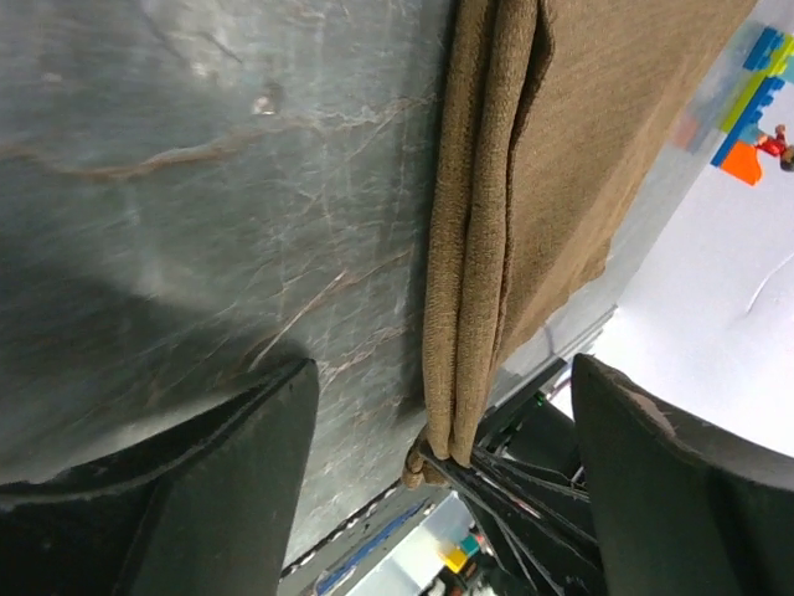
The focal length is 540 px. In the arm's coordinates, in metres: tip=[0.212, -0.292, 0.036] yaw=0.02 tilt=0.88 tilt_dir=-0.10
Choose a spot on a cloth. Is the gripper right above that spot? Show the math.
Cloth: pixel (575, 77)
Where the gripper would land: (364, 311)
Gap right in the picture ≈ 0.087 m
Gap up in the picture ≈ 0.038 m
Picture right, in the arm's axes = (cos(yaw), sin(yaw)) = (cos(0.02), sin(0.02)) = (1.000, 0.020)
Picture up, in the arm's axes = (-sin(yaw), cos(yaw)) = (-0.020, 1.000)
Move = gap right × picture right + gap up × picture up = 0.087 × (1.000, 0.020) + 0.038 × (-0.020, 1.000) = (0.086, 0.040) m
New position = tip + move = (0.212, -0.292) + (0.086, 0.040) = (0.298, -0.252) m
Length of the move = √(0.086² + 0.040²) = 0.095 m
Lined up (within 0.02 m)? 0.095 ≥ 0.02, so no
